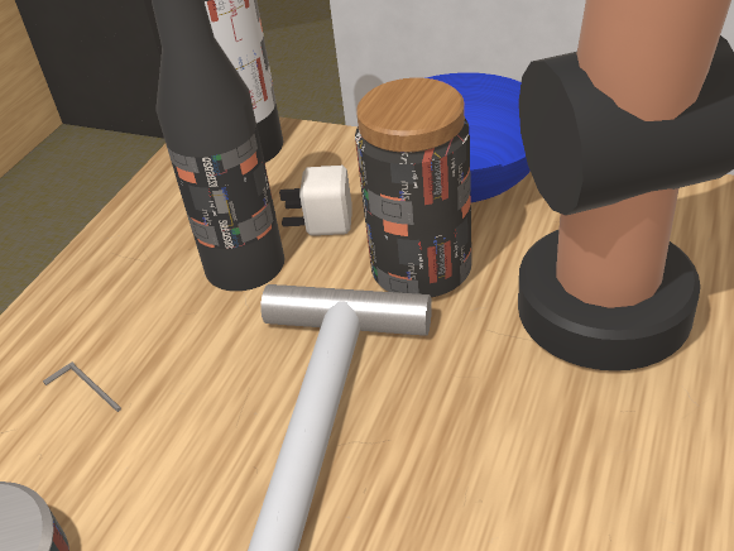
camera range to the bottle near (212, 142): 20.7 in
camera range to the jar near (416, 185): 20.2 in
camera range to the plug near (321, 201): 24.3 in
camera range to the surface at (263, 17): 95.1 in
